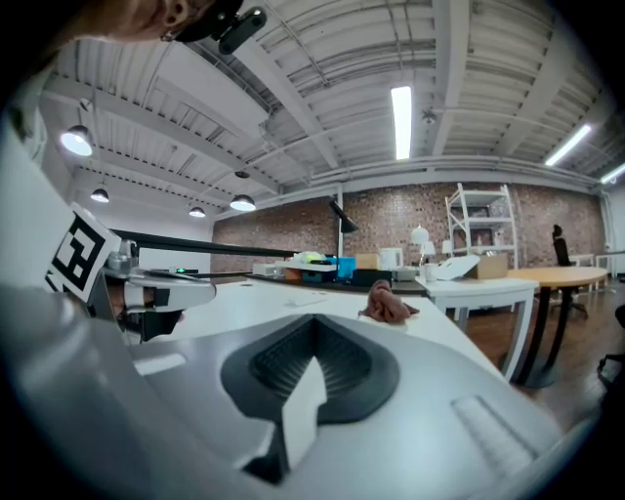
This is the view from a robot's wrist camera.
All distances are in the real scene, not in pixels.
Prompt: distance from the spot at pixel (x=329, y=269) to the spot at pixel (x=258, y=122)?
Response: 215 centimeters

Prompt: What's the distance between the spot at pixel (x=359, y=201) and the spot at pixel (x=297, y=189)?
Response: 178 centimeters

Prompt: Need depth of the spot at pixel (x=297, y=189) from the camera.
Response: 388 centimeters

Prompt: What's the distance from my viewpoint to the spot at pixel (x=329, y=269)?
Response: 84 centimeters

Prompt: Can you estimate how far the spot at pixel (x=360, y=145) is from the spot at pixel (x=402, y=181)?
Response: 110 centimeters

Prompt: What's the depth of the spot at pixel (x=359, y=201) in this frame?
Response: 298 centimeters

